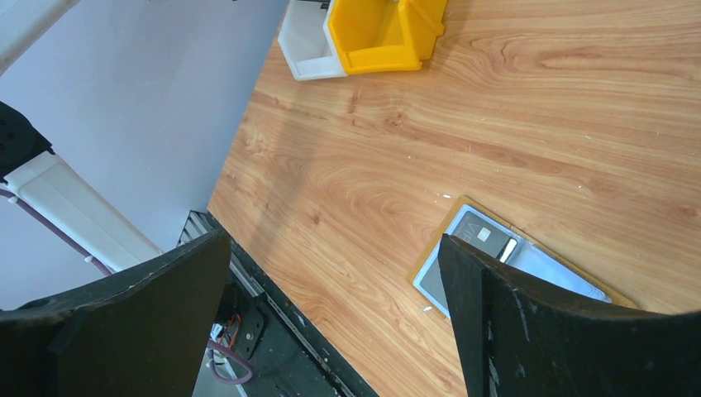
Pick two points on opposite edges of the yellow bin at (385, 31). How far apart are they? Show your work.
Physical span ~ 12.9 cm
Edges: (331, 37), (436, 37)
Span in the image = 436 - 331 = 105 px
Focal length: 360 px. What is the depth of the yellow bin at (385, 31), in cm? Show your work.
Distance from the camera = focal length * physical span / span in the image = 360 * 12.9 / 105 = 44.2 cm
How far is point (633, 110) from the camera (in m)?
0.263
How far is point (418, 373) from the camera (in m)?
0.333
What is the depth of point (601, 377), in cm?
5.7
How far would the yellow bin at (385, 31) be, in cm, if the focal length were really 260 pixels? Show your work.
Distance from the camera = focal length * physical span / span in the image = 260 * 12.9 / 105 = 31.9 cm
